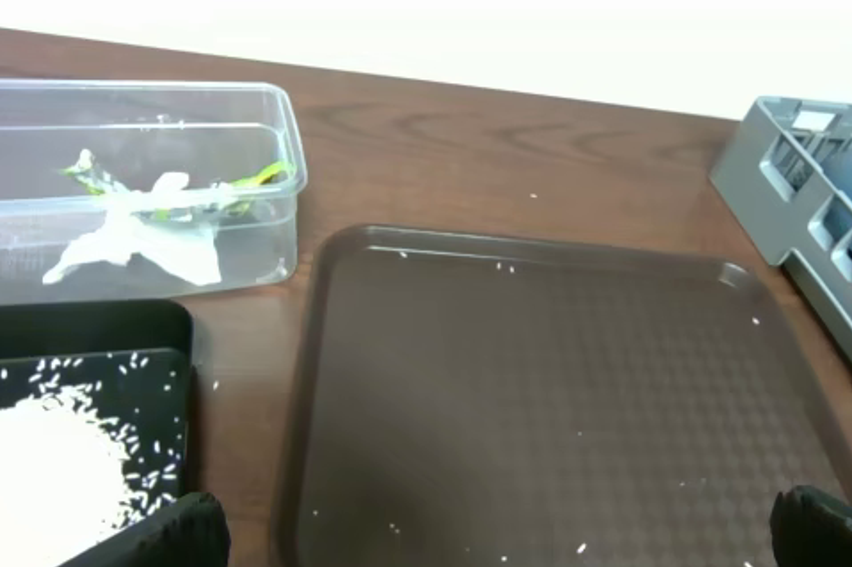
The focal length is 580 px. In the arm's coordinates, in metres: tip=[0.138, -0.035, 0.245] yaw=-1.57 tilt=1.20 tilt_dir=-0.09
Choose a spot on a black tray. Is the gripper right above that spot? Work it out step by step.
Black tray: at (559, 423)
Where the gripper would land: below the image
Offset right in the image ≈ 0.100 m
Offset up in the image ≈ 0.179 m
Image right, in the arm's axes = (cos(yaw), sin(yaw)) = (cos(-1.57), sin(-1.57)) = (0.001, -1.000)
Image up, in the arm's axes = (-sin(yaw), cos(yaw)) = (1.000, 0.001)
Move = offset right · image right + offset up · image up = 0.100 · (0.001, -1.000) + 0.179 · (1.000, 0.001) = (0.179, -0.100) m
Target = tip + move = (0.138, -0.035) + (0.179, -0.100) = (0.317, -0.135) m
Length of the move = √(0.179² + (-0.100)²) = 0.205 m
Lined up (within 0.02 m)? 0.205 ≥ 0.02, so no
